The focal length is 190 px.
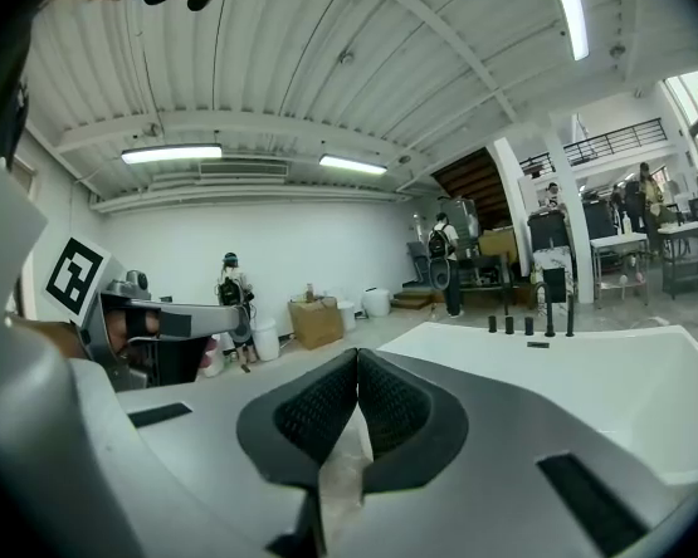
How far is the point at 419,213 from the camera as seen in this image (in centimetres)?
520.2

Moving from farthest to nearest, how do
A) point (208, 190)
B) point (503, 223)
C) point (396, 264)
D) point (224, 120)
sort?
1. point (396, 264)
2. point (503, 223)
3. point (208, 190)
4. point (224, 120)

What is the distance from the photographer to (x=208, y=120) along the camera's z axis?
1.29 meters

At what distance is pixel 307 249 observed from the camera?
3.48 metres

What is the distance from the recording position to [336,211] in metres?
3.80

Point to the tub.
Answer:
(586, 373)

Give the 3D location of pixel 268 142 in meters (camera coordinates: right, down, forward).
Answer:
(-1.121, -1.810, 2.099)

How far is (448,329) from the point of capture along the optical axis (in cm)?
110.5

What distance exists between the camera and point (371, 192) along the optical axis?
3.73 metres

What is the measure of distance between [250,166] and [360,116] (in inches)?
64.31

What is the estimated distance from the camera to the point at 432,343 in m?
1.13

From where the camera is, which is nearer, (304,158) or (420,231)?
(304,158)

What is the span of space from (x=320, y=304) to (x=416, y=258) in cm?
308.0

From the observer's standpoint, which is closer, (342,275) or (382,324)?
(382,324)

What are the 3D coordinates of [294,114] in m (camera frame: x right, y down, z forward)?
(-0.658, -1.862, 1.696)

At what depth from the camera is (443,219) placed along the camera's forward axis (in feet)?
8.78

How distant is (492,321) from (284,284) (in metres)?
3.04

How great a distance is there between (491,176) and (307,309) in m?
4.27
